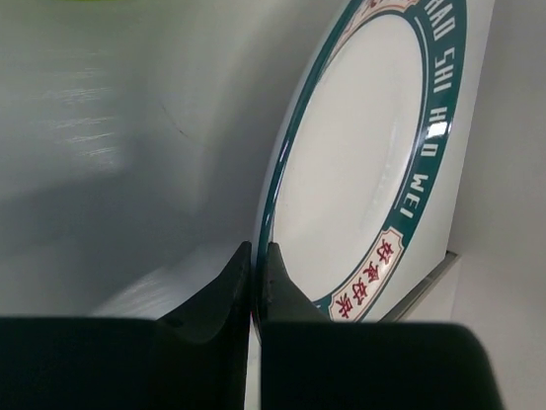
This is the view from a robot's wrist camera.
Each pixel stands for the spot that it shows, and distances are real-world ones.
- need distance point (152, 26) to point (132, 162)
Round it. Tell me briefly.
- Approximately 4cm.
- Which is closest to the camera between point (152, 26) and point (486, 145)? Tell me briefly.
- Point (152, 26) is closer to the camera.
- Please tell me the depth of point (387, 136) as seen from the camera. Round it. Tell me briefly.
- Looks like 24cm.
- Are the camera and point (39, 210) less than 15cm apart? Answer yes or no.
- Yes
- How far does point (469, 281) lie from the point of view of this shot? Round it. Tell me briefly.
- I'd say 45cm.
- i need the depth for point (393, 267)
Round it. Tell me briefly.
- About 27cm from the camera.
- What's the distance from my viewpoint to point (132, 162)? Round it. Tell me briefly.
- It's roughly 12cm from the lens.
